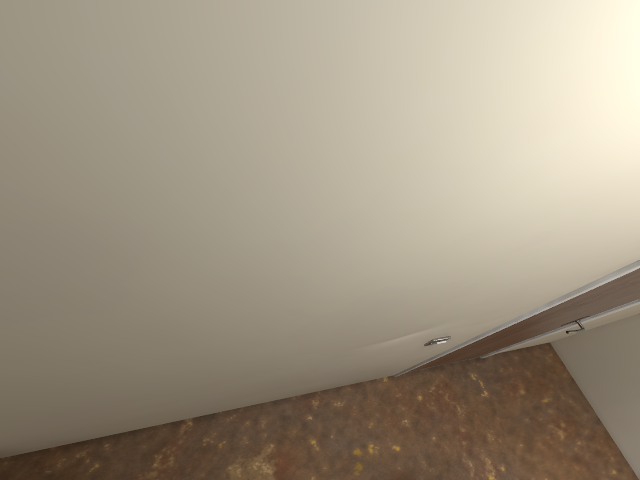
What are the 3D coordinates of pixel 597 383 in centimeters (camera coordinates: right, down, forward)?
(231.0, 119.5, 221.6)

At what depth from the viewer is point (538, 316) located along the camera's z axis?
1176 mm

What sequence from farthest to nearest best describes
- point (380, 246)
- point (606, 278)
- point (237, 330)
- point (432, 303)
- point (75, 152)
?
1. point (606, 278)
2. point (432, 303)
3. point (237, 330)
4. point (380, 246)
5. point (75, 152)

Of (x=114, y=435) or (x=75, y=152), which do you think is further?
(x=114, y=435)

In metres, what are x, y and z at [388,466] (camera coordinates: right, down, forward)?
(0.478, 1.580, 1.857)

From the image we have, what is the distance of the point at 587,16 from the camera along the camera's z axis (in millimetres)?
178

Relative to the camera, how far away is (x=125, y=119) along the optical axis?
0.175 meters

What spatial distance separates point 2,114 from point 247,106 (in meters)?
0.143

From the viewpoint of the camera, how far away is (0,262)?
0.260 meters

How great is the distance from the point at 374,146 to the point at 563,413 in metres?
3.180

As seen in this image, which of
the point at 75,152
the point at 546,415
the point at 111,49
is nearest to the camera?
the point at 111,49

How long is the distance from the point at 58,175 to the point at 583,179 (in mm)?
550

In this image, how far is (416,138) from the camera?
0.768 ft

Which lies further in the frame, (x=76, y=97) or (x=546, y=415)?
(x=546, y=415)

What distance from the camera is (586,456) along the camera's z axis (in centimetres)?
205.0

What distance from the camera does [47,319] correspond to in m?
0.367

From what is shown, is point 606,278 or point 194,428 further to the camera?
point 194,428

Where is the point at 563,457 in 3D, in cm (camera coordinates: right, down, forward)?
(185.4, 165.6, 202.6)

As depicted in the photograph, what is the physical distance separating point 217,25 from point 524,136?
27.8 cm

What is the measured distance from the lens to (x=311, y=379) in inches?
55.95

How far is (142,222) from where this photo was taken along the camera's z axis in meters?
0.253

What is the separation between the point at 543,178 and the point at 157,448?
243.7 centimetres

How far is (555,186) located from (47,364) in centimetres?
88.9
